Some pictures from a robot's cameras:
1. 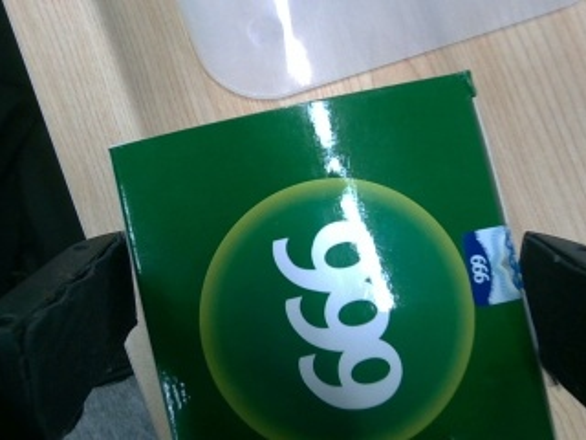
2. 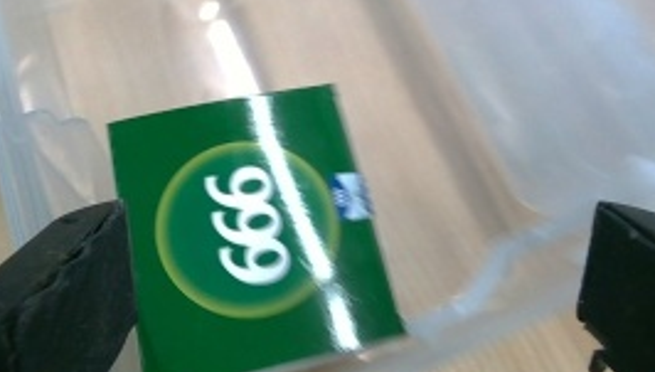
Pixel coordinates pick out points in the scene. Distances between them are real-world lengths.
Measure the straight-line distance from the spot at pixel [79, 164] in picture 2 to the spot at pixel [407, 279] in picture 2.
around 15.9 cm
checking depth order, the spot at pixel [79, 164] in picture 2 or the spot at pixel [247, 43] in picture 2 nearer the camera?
the spot at pixel [79, 164] in picture 2
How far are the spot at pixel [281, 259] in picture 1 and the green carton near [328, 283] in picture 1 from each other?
around 1.1 cm
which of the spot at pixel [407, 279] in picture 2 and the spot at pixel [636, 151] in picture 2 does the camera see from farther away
the spot at pixel [636, 151] in picture 2
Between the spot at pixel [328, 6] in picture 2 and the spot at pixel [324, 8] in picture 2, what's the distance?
around 0.4 cm
